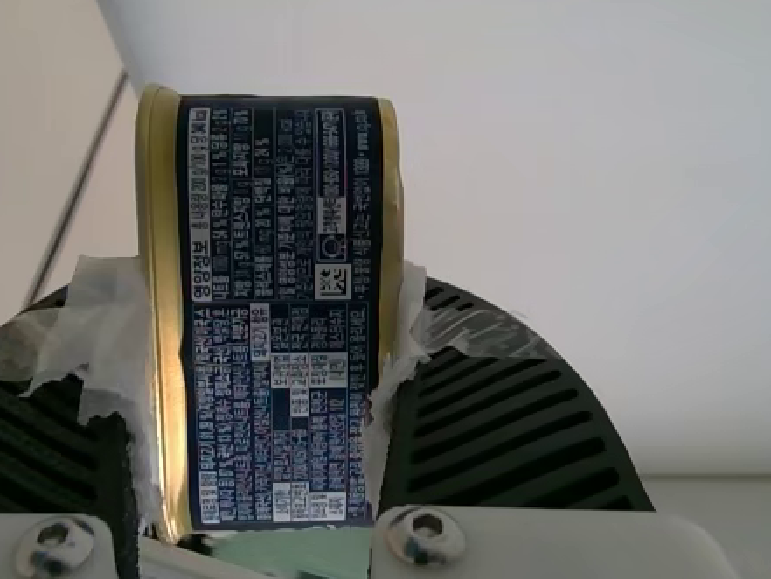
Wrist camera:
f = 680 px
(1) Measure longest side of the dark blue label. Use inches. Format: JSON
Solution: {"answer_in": 3.0}
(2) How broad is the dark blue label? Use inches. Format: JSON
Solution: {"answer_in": 1.3}
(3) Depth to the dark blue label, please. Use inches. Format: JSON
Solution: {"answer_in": 4.5}
